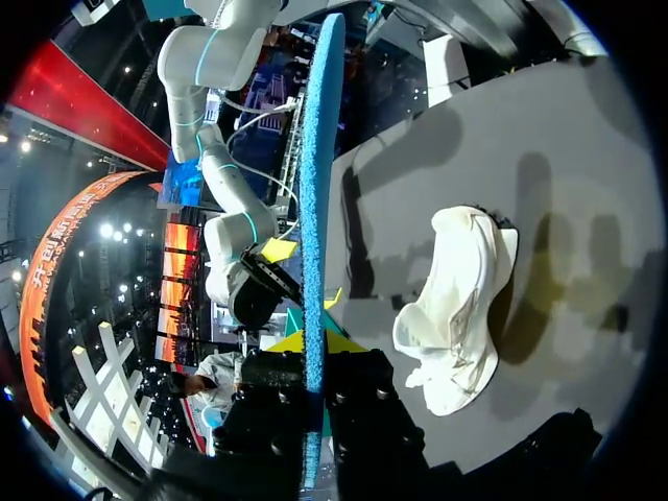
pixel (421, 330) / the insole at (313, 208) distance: 0.21 metres.
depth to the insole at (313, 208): 0.07 metres.
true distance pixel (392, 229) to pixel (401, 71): 2.20 metres.
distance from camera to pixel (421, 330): 0.21 metres.
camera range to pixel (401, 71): 1.62 metres.
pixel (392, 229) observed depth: 0.49 metres.
